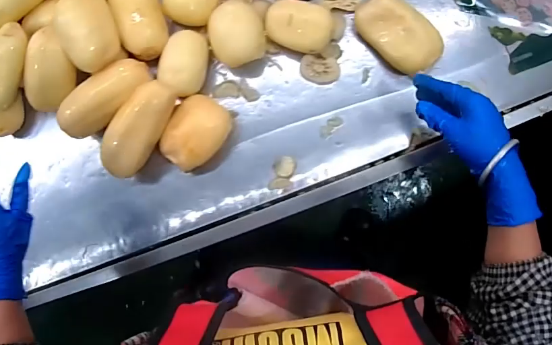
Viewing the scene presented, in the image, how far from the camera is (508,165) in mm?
353

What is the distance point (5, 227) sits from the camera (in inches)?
14.66

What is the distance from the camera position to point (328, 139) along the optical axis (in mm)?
545

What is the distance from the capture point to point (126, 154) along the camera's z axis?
513 millimetres

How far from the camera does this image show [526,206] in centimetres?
35.2

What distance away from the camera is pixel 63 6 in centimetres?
46.7

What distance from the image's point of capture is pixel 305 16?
1.640ft

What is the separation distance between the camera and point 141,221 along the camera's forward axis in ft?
1.898

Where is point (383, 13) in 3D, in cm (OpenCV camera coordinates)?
(14.0, -20.7, 50.0)

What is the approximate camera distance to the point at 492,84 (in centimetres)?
52.7

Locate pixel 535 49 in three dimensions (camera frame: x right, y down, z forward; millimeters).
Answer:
(390, -188, 518)

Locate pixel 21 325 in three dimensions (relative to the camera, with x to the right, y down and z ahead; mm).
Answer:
(-277, 164, 367)
